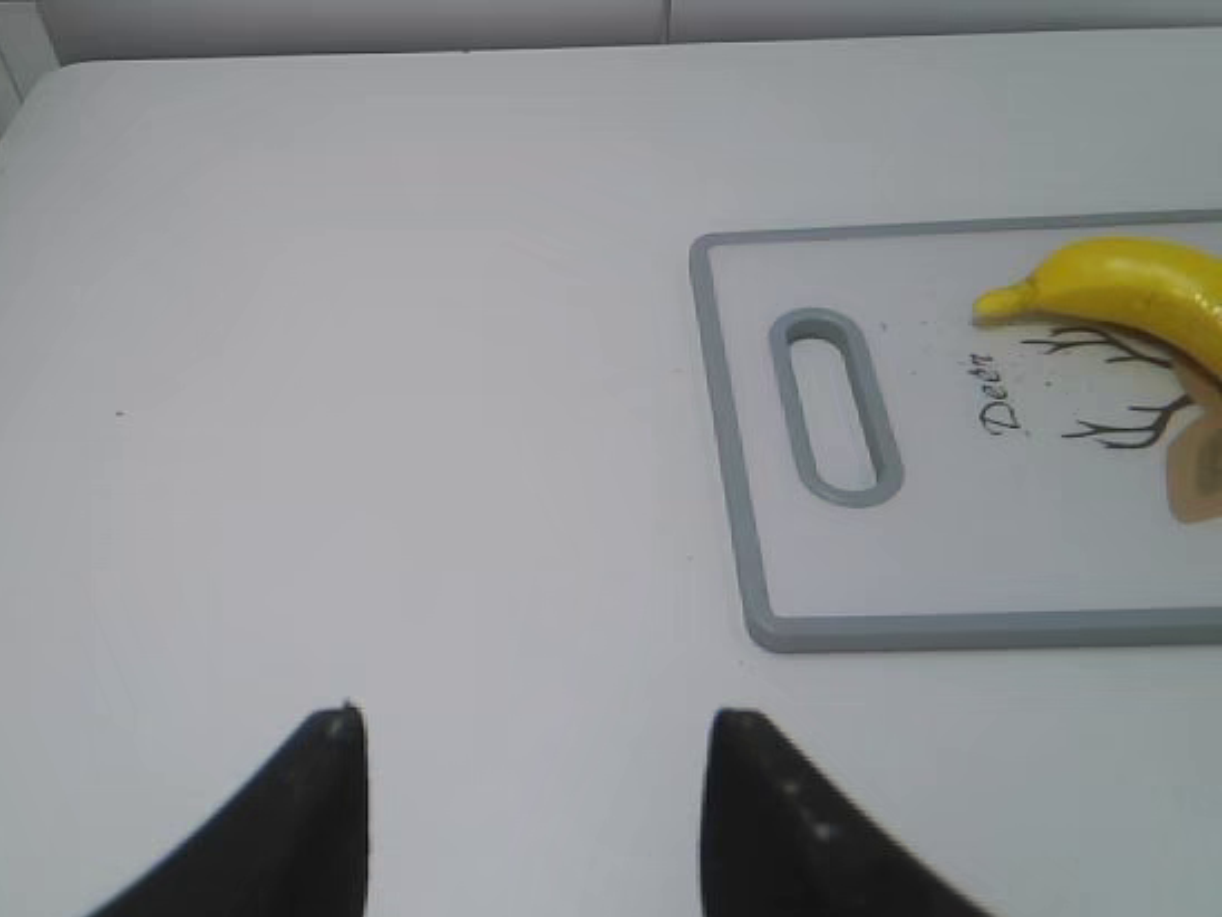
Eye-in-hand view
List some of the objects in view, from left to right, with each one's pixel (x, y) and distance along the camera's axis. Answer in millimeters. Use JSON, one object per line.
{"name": "gray cutting board", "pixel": [899, 471], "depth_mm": 419}
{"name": "yellow banana", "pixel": [1167, 291], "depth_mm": 438}

